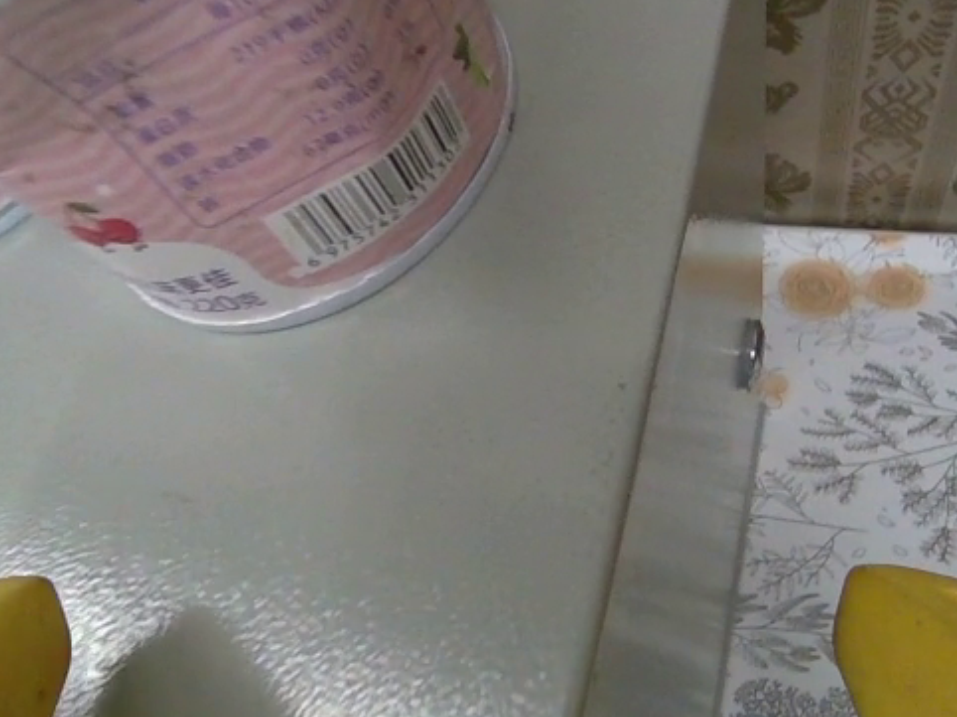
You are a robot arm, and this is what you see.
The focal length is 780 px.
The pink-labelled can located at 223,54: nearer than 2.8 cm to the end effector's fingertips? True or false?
false
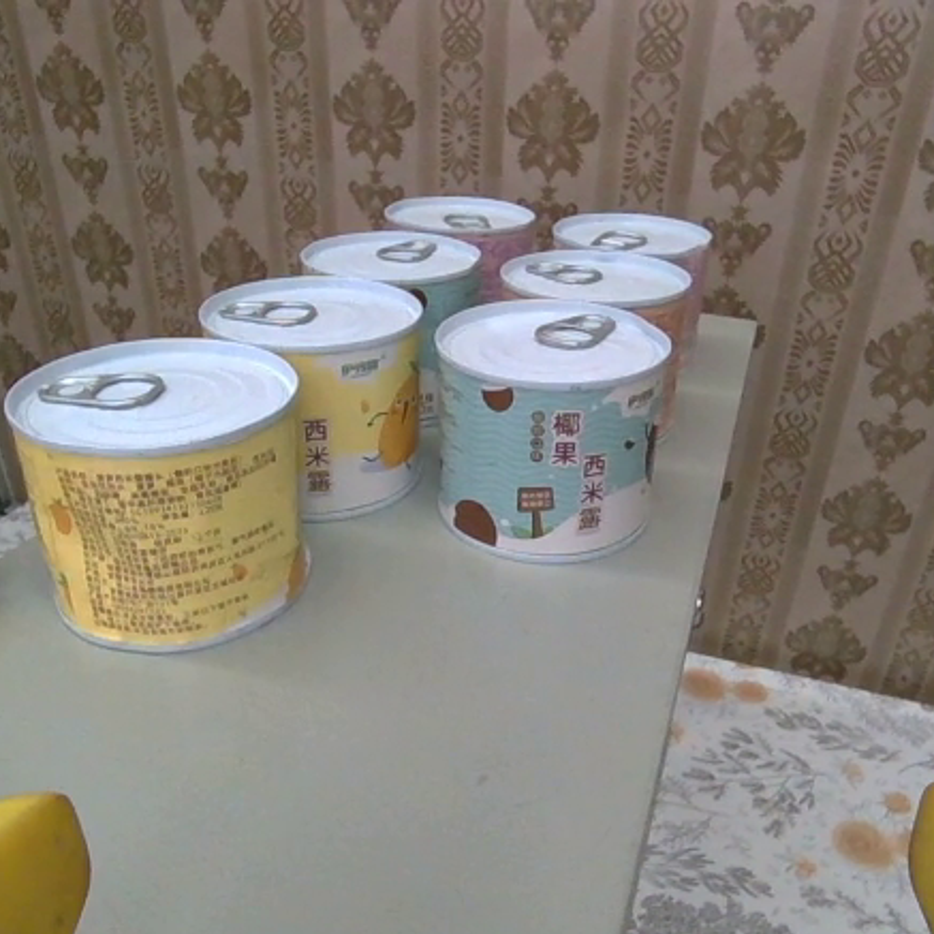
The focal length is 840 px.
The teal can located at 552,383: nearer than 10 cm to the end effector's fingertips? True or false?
false
